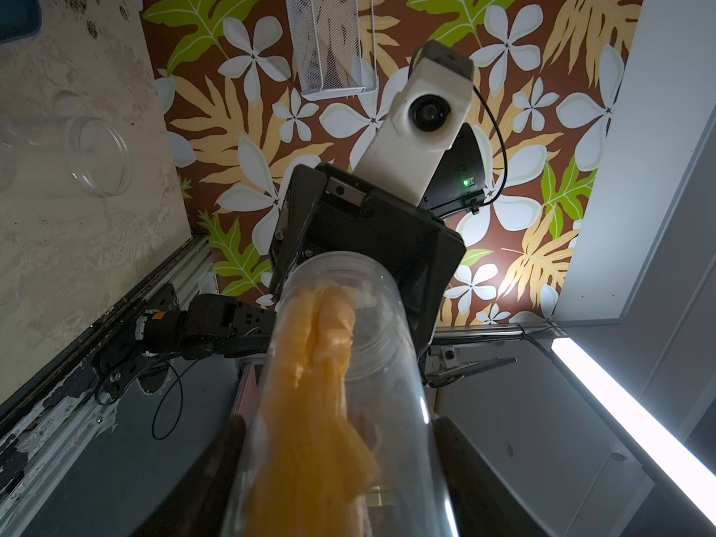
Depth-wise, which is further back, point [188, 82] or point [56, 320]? point [188, 82]
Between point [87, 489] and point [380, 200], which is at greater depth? point [87, 489]
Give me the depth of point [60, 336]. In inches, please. 12.8 inches
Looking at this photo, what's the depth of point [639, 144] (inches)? 28.4 inches
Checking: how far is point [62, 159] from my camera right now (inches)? 8.9 inches
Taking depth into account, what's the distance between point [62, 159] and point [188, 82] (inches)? 18.7 inches
